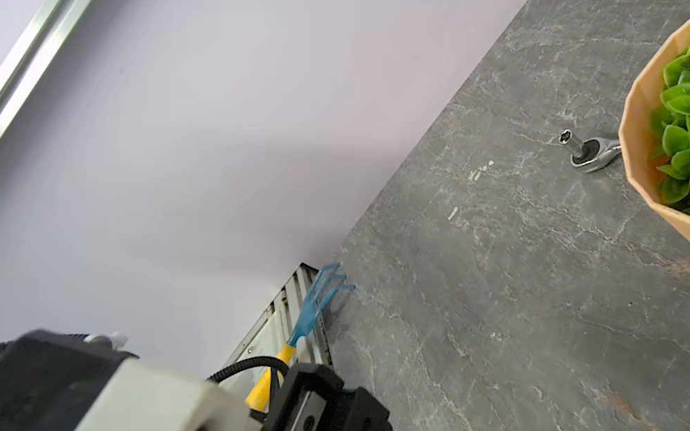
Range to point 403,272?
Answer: around 0.555 metres
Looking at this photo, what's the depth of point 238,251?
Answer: around 0.730 metres
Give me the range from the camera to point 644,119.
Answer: around 0.233 metres
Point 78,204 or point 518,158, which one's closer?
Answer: point 518,158
